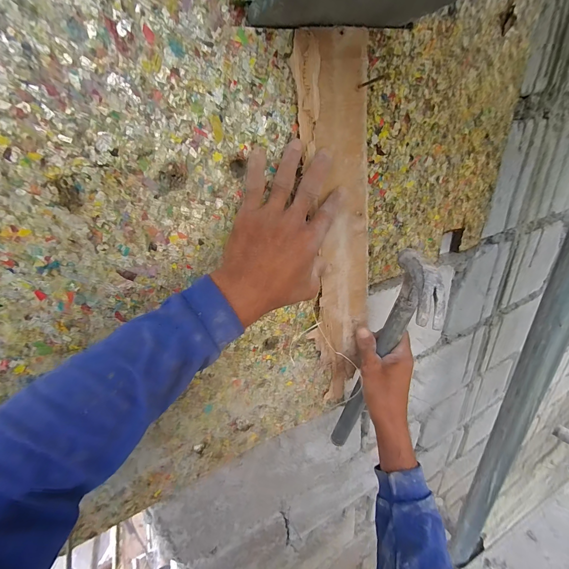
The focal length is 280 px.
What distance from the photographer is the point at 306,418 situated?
1.435 feet

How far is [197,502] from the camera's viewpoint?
44.7cm

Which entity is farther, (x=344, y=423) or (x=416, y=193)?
(x=344, y=423)

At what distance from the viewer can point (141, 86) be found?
216 millimetres

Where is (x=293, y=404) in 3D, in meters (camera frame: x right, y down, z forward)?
(0.013, 0.179, 0.418)

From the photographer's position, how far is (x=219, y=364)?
1.107ft

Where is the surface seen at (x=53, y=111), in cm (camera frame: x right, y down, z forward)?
(-16.3, -12.1, 19.7)

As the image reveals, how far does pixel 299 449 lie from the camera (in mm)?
518

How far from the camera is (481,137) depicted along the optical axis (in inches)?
16.10

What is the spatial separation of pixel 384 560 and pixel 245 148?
0.45m

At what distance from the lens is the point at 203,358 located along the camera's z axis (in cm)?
23.5

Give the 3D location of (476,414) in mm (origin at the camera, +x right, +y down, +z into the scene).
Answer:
(637, 431, 928)

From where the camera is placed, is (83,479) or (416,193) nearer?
(83,479)

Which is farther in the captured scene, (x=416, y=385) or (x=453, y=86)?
(x=416, y=385)

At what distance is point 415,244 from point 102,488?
517 millimetres

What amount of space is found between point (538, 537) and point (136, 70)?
130.0 centimetres

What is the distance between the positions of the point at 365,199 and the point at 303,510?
680 mm

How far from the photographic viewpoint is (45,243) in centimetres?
22.0

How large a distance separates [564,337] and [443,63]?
42.4 cm

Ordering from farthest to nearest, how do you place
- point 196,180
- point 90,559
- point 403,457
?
point 90,559 → point 403,457 → point 196,180

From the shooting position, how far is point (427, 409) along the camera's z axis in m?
0.74

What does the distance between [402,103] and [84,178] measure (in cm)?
33.9

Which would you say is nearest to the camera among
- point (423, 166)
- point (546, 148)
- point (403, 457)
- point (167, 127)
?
point (167, 127)
